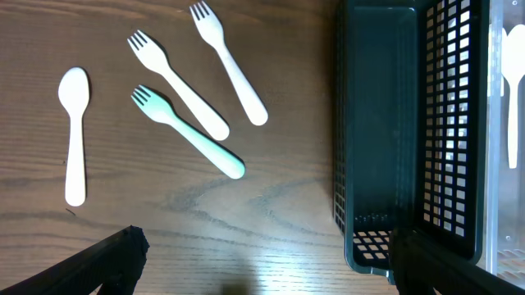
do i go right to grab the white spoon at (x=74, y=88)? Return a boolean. False
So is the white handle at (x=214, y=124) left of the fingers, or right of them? Left.
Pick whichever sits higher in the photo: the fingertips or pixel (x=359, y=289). The fingertips.
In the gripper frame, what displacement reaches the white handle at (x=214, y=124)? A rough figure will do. 6 centimeters left / 4 centimeters down / 22 centimeters forward.
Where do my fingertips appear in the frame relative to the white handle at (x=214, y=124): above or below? Below.
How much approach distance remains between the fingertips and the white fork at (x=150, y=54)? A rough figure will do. Around 25 centimeters.
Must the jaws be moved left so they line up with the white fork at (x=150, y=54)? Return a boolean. True
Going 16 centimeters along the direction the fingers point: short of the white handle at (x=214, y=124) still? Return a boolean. True
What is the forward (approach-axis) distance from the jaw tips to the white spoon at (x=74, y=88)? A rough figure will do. Around 23 centimeters.
